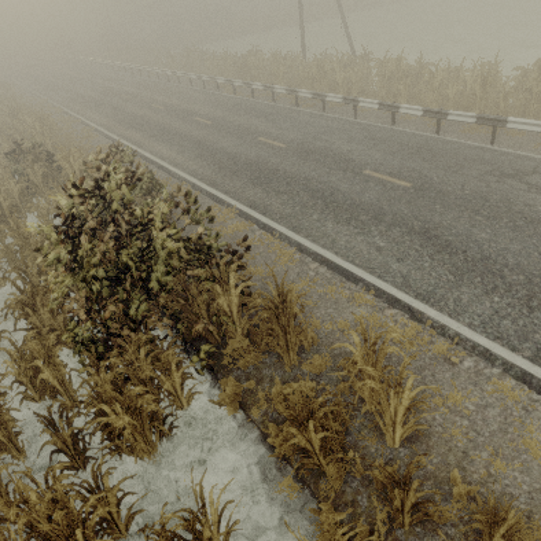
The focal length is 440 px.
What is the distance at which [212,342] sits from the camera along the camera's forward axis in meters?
8.54

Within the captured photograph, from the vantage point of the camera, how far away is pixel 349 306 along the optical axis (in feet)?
29.1

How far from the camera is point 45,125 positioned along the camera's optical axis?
70.7ft

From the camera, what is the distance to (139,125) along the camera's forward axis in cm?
2293

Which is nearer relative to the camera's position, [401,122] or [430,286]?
[430,286]

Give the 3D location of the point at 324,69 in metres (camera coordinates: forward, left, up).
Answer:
(21.31, -2.48, 9.33)

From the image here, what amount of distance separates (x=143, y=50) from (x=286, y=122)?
112 ft

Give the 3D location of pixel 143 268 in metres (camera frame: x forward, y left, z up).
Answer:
(7.17, 2.11, 0.01)

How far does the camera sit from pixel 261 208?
1283 cm

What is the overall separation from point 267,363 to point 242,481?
210 cm

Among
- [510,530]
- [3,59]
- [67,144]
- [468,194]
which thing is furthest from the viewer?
[3,59]

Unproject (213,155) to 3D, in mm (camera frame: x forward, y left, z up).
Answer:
(17110, 2233, 4352)

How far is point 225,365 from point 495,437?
447 cm

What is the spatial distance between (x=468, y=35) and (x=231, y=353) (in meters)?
34.0

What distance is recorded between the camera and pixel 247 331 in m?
8.70

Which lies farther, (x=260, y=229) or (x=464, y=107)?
(x=464, y=107)

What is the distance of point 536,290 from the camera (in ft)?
26.7

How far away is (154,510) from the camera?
6.26 meters

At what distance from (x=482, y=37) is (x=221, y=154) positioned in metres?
24.2

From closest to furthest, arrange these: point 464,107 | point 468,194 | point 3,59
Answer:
1. point 468,194
2. point 464,107
3. point 3,59

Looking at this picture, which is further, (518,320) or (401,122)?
(401,122)
